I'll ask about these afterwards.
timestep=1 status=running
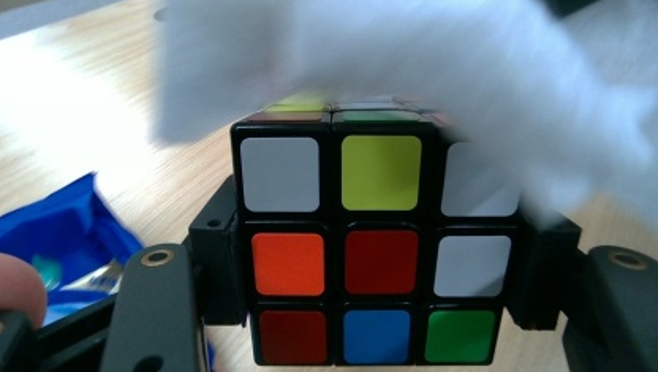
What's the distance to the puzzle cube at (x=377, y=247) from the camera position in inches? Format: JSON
{"estimate_in": 3.0}

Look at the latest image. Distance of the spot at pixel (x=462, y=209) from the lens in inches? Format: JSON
{"estimate_in": 2.9}

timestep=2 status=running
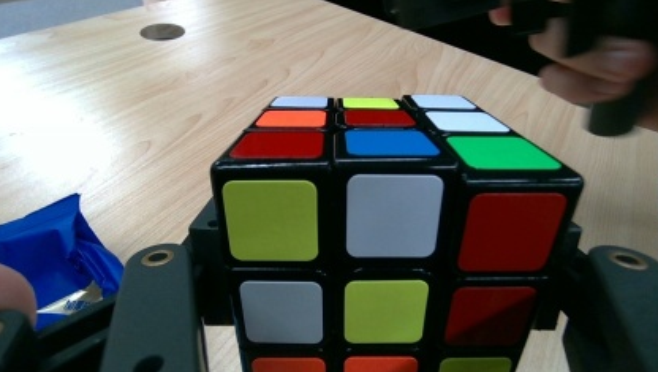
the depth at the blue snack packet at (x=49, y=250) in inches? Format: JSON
{"estimate_in": 6.2}

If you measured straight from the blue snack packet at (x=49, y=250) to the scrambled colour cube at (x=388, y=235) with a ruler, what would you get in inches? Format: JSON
{"estimate_in": 6.7}

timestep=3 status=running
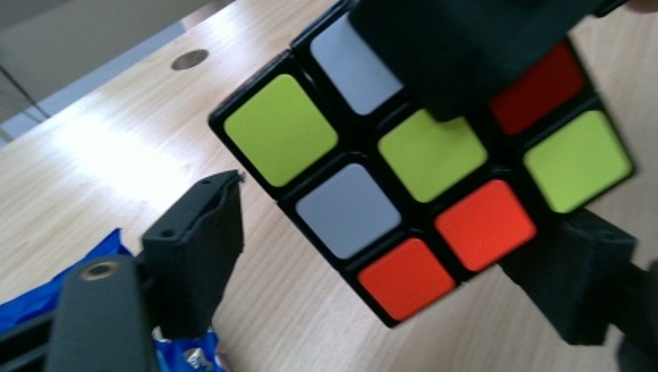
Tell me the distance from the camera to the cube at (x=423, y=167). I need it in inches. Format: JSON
{"estimate_in": 3.2}

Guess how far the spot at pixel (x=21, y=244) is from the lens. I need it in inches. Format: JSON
{"estimate_in": 10.1}

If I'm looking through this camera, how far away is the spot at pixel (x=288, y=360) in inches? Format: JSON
{"estimate_in": 6.4}

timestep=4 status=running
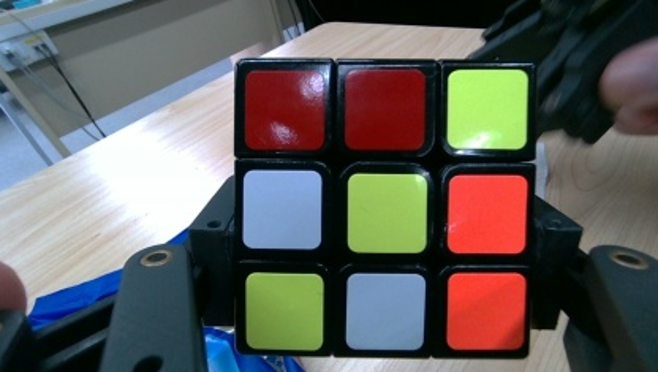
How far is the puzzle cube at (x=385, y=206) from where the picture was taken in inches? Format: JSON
{"estimate_in": 2.7}

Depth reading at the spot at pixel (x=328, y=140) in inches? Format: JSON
{"estimate_in": 2.7}

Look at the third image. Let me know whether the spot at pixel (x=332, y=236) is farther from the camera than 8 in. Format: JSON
{"estimate": false}

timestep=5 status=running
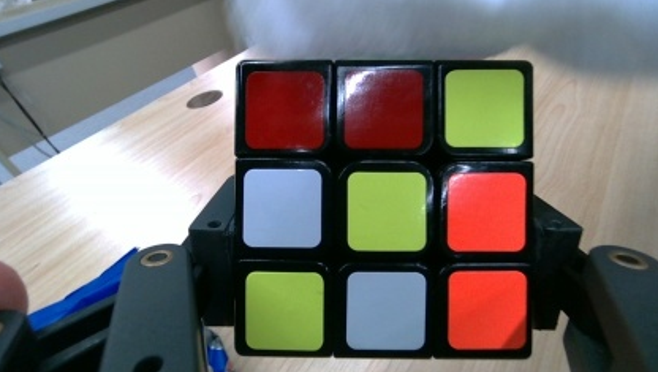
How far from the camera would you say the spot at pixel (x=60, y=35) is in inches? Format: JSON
{"estimate_in": 49.6}

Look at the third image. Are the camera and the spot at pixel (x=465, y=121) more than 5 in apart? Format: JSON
{"estimate": false}

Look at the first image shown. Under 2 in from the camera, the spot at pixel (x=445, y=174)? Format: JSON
{"estimate": false}

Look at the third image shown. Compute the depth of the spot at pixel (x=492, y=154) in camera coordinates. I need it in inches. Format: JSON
{"estimate_in": 3.1}

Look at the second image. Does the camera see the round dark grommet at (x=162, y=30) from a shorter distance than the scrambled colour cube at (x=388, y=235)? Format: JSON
{"estimate": false}

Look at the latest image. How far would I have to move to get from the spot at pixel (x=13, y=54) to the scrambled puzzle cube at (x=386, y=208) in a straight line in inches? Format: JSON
{"estimate_in": 64.0}

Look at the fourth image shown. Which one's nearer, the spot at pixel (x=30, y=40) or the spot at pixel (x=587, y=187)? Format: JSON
{"estimate": "spot at pixel (x=587, y=187)"}

